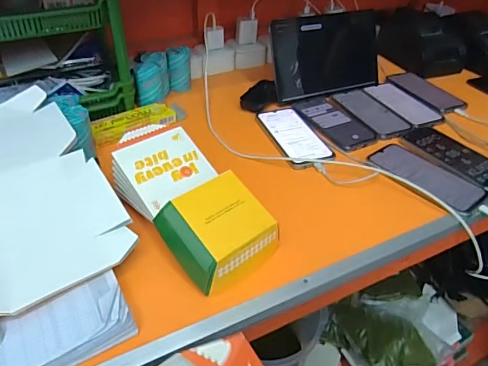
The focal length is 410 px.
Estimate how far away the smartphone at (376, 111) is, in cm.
79.2
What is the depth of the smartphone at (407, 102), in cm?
82.3
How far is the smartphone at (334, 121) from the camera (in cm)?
75.5
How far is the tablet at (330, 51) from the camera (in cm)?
83.1
